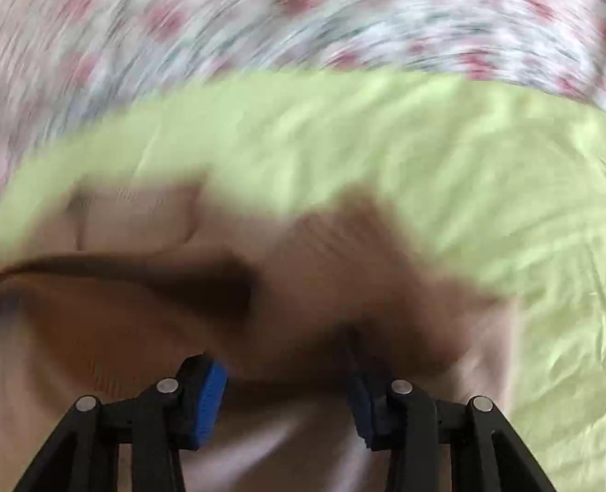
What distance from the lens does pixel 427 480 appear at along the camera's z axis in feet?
0.138

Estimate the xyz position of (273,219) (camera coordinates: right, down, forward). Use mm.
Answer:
(-19, -17, 183)

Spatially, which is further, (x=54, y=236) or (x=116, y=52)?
(x=116, y=52)

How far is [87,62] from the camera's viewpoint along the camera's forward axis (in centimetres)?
23.4

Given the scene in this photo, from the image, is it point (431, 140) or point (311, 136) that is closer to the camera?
point (431, 140)

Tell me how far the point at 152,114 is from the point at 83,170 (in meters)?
0.108

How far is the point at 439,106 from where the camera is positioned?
0.210 m

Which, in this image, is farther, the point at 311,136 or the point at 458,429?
the point at 311,136

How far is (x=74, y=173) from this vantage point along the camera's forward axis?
10.27 inches

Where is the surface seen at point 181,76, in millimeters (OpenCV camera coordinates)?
(-144, -211, 281)

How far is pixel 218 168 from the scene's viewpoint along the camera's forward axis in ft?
0.700

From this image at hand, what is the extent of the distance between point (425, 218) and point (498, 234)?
50 millimetres

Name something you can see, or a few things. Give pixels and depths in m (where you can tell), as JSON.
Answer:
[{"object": "green sheet", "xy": [473, 162], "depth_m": 0.171}, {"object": "sweater", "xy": [288, 472]}]

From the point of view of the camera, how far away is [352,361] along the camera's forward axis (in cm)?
9.7

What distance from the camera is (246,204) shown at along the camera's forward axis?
7.68 inches

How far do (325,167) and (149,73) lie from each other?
274 millimetres

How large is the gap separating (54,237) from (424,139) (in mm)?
337

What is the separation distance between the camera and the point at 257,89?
0.255 m
